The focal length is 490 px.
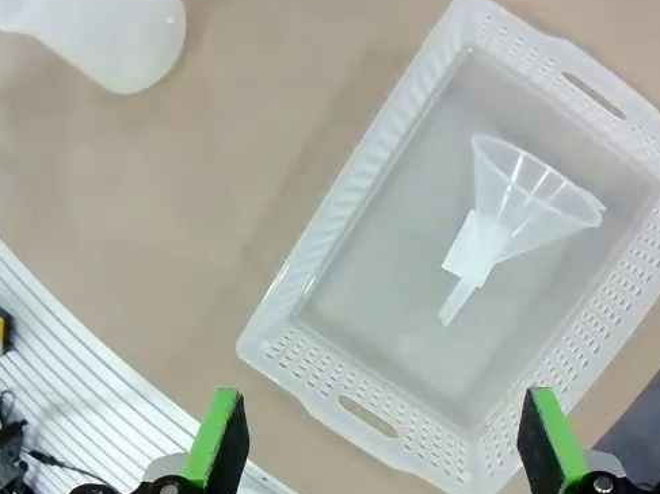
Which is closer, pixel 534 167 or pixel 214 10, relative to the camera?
pixel 534 167

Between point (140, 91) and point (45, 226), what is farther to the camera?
point (45, 226)

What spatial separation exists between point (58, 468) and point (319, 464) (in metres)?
0.558

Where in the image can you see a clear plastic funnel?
[515,214]

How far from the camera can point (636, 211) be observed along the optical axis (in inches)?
12.80

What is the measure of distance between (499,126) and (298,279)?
187mm

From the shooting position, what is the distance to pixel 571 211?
33.7cm

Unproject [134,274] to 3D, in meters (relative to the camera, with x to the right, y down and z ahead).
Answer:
(-0.182, 0.024, 0.432)

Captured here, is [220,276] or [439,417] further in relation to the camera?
[220,276]

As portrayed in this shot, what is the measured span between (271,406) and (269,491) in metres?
0.239

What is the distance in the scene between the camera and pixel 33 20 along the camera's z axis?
0.832ft

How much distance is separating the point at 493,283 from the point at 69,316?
569 mm

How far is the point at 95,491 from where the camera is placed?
8.8cm

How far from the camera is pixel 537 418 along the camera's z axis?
113 millimetres

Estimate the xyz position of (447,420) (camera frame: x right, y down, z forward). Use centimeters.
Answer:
(9.6, 14.3, 37.9)

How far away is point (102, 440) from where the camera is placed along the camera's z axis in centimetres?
65.0

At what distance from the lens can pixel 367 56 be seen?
359 millimetres

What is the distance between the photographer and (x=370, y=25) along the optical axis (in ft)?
1.163
